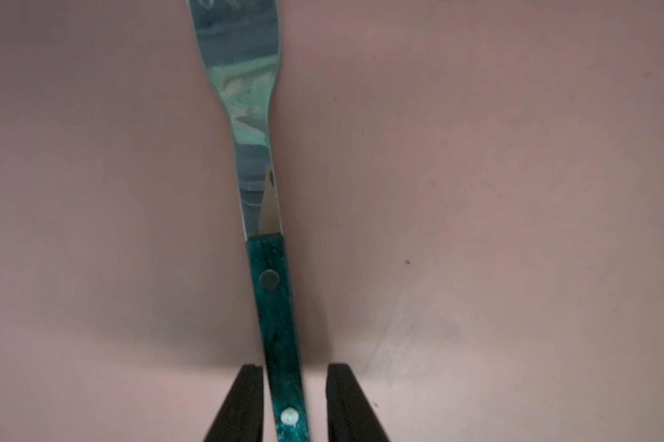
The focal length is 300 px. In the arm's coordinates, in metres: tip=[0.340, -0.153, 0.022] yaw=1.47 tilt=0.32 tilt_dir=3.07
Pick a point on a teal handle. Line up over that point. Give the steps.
Teal handle: at (278, 321)
Going straight down, the gripper lands at: (296, 366)
Error right in the picture ≈ -0.006 m
Error up in the picture ≈ 0.016 m
Picture right, in the arm's axes = (cos(yaw), sin(yaw)) = (cos(1.47), sin(1.47)) = (0.101, 0.995)
Picture up, in the arm's axes = (-sin(yaw), cos(yaw)) = (-0.995, 0.101)
Move = error right · picture right + error up · picture up = -0.006 · (0.101, 0.995) + 0.016 · (-0.995, 0.101) = (-0.017, -0.004) m
Goal = tip + move = (0.340, -0.153) + (-0.017, -0.004) = (0.323, -0.157) m
Distance to move = √((-0.017)² + (-0.004)²) = 0.017 m
Already lined up (within 0.02 m)? 0.017 < 0.02, so yes
